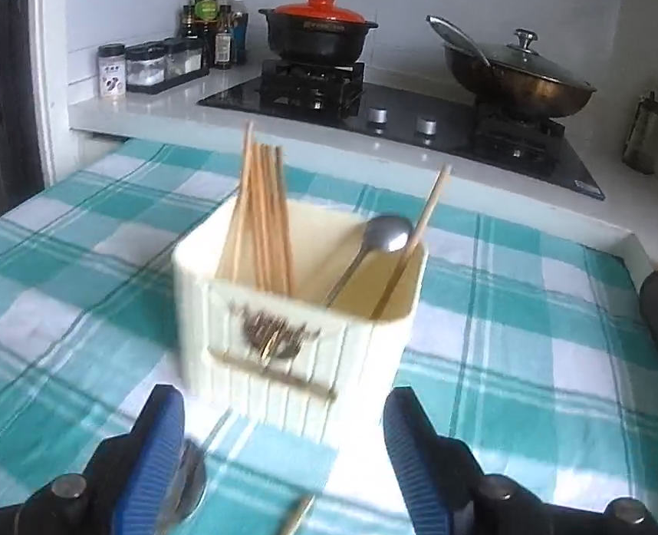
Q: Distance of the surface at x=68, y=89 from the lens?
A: 30.7in.
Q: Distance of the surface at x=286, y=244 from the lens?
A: 14.9in.
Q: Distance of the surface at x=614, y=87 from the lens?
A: 39.2in.
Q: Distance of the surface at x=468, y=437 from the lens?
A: 14.1in.
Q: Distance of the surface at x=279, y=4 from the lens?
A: 44.8in.
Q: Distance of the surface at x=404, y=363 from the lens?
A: 16.7in.
